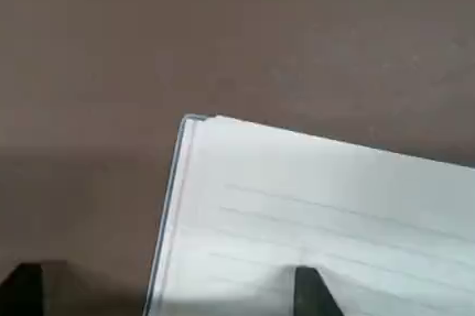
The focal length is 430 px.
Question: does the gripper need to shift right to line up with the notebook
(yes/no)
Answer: yes

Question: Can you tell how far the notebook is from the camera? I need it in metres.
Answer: approximately 0.141m

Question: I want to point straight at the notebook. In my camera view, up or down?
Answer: up

